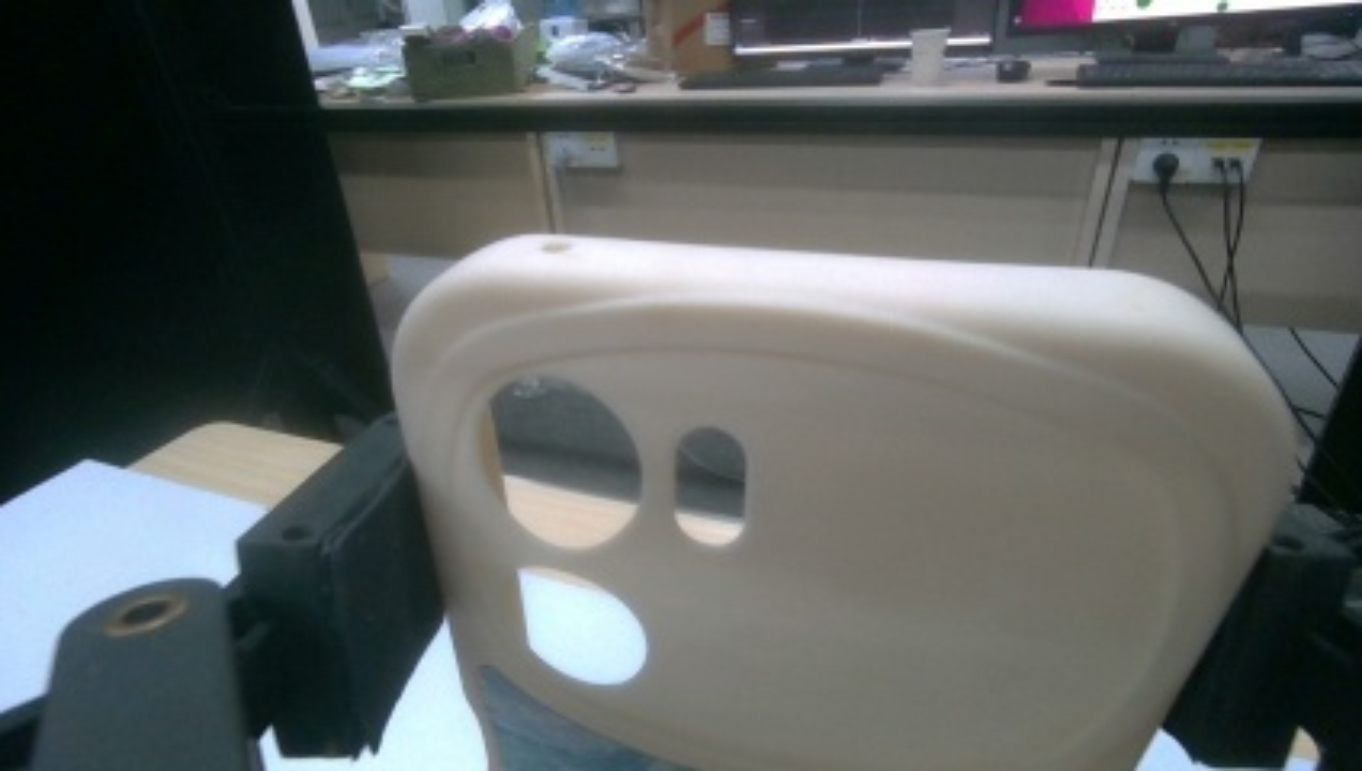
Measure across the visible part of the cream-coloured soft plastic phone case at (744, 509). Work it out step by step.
Physical span ≈ 8.3 cm
Endpoints: (423, 489), (1266, 542)
Apparent span = √((1266 − 423)² + (542 − 489)²) = 845 px
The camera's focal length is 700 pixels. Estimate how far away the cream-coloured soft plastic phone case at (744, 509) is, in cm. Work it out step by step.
Depth = focal length × physical span ÷ apparent span = 700 × 8.3 ÷ 845 = 6.9 cm
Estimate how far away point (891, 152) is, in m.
1.394
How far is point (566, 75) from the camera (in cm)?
168.7
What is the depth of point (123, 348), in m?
1.254
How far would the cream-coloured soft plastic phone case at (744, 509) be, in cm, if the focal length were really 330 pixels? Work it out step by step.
Depth = focal length × physical span ÷ apparent span = 330 × 8.3 ÷ 845 = 3.2 cm
